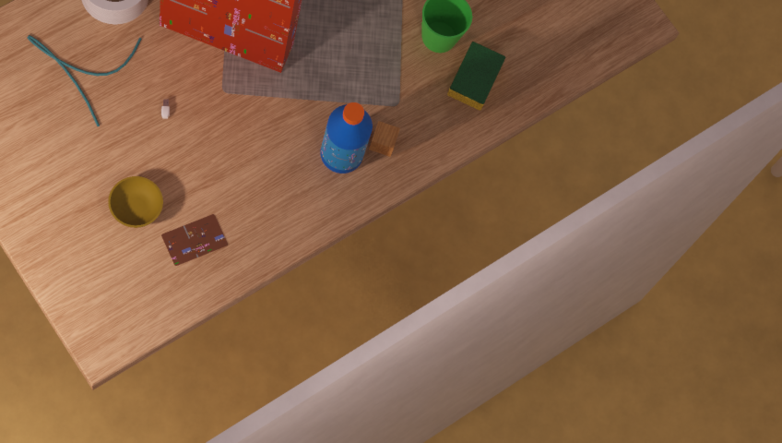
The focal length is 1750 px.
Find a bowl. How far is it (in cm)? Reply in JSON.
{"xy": [136, 201], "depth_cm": 260.8}
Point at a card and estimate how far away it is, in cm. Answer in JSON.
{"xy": [195, 240], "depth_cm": 260.4}
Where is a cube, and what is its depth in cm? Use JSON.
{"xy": [385, 138], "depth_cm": 266.2}
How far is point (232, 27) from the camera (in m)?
2.625
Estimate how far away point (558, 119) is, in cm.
365.7
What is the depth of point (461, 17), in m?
2.734
